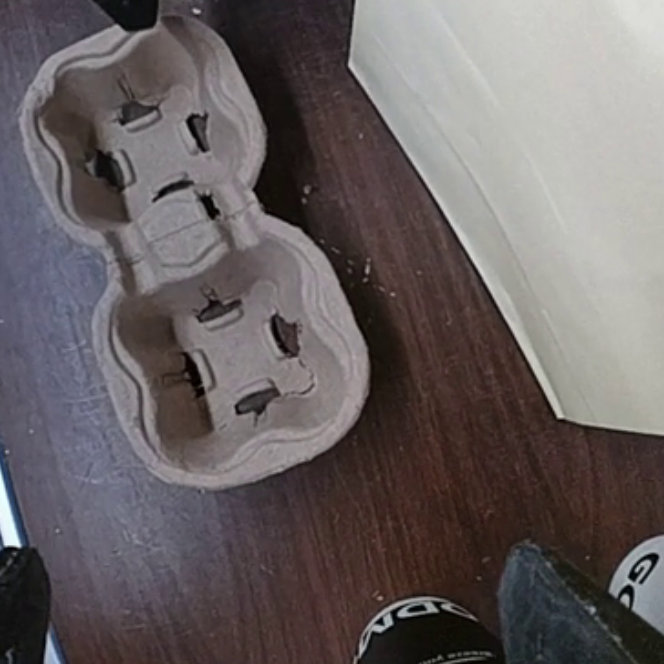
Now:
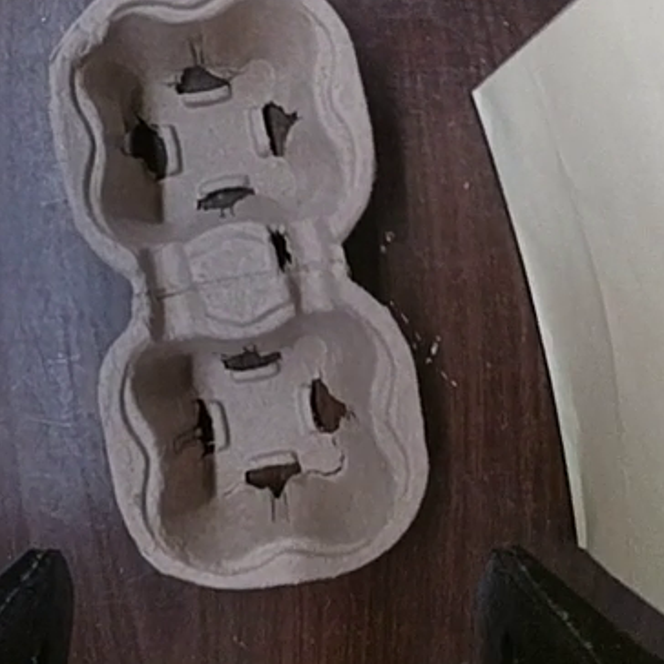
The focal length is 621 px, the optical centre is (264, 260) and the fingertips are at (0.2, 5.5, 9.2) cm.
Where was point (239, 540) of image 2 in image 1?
[230, 448]
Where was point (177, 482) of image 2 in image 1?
[171, 411]
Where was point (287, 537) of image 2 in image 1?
[264, 432]
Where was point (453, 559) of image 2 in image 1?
[440, 452]
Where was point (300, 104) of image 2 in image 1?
[205, 104]
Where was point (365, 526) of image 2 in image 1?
[330, 411]
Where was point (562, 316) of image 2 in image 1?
[461, 210]
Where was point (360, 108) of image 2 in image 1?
[243, 89]
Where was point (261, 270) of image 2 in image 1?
[195, 221]
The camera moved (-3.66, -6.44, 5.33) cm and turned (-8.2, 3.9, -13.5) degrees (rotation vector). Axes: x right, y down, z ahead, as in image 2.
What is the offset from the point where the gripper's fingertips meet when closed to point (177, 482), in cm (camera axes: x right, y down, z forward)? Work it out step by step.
In image 1: (171, 411)
Lens distortion: small
Corrected for the turn = (171, 411) rotated by (8.2, -3.9, 13.5) degrees = (108, 291)
Shift in y = 291 - 482 = -191 px
Pixels from centre = 291 - 260 = 31 px
Depth = (focal length * move down - pixels from centre * move ahead) / shift = (621 * (-6.44) - 31 * 5.33) / (-191) = (-3999.24 - 165.23) / (-191) = -4164.47 / (-191) = 21.8 cm
Right of the camera: about -3.2 cm
Down from the camera: about 8.2 cm
Offset = (right, down, depth) - fingertips = (-3.2, 8.2, 21.8) - (0.2, 5.5, 9.2) = (-3.4, 2.7, 12.6) cm
Would closing now pinch that exact spot? no
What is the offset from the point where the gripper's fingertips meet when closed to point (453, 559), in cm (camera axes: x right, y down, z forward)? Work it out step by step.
In image 1: (440, 452)
Lens distortion: too large to triangulate
Depth by eye: about 24.0 cm
Right of the camera: about 8.2 cm
Down from the camera: about 13.0 cm
Offset = (right, down, depth) - fingertips = (8.2, 13.0, 24.0) - (0.2, 5.5, 9.2) = (8.0, 7.5, 14.8) cm
Would closing now pinch that exact spot? no
